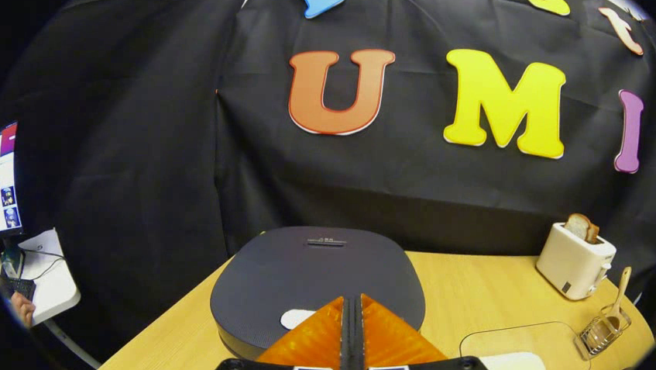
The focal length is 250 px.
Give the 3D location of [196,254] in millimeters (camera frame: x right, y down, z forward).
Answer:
(-473, 265, 750)

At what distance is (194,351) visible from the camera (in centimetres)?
24.4

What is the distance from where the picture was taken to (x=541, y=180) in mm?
451

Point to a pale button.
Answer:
[297,318]

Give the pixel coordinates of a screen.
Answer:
(1, 181)

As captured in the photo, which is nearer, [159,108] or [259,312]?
[259,312]

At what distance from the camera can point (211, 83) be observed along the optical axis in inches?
28.24

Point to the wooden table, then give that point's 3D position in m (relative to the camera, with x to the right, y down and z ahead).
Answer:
[467,286], at (0.308, 0.259, 0.444)

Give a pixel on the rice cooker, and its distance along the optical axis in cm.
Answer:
(316,278), 21.0 cm

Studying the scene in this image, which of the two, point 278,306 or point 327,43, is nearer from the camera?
point 278,306

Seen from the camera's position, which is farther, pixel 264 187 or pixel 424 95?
pixel 264 187

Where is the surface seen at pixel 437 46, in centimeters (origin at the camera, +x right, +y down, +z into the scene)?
(27.1, -42.3, 50.5)

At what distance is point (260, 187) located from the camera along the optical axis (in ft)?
2.503

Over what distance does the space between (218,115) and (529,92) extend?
0.920m

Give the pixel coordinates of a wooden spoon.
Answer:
(622, 289)

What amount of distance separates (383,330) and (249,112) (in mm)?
750

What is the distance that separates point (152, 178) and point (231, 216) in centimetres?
31.8

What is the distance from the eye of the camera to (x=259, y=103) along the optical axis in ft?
2.294

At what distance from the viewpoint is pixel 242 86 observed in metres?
0.710

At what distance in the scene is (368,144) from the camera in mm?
613

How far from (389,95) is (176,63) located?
2.302 feet

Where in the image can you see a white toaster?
[575,259]

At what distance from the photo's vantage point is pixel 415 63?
54.5cm
